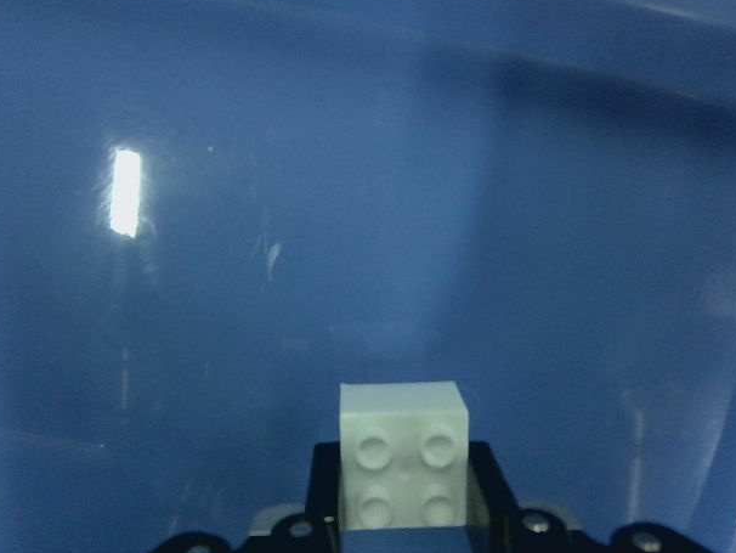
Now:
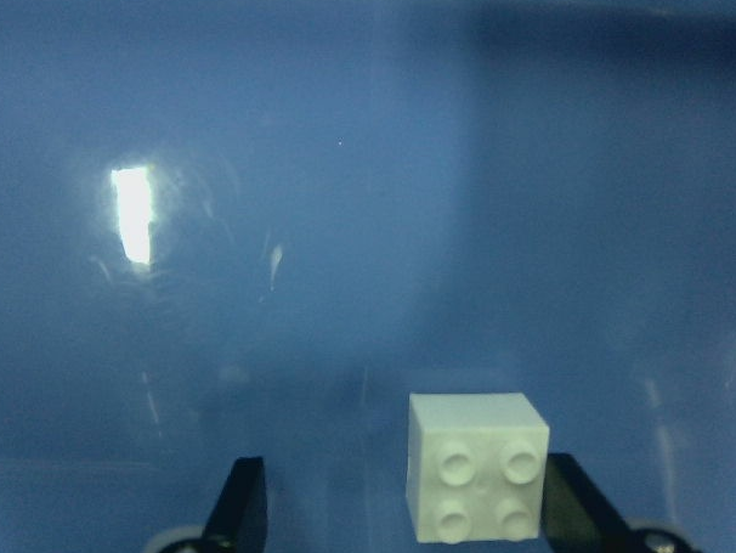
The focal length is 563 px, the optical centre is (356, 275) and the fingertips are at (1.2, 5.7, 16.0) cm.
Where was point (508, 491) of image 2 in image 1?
[429, 476]
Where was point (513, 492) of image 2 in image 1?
[434, 477]
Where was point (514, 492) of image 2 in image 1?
[435, 477]
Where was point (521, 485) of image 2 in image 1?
[440, 469]
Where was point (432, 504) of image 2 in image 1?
[354, 489]
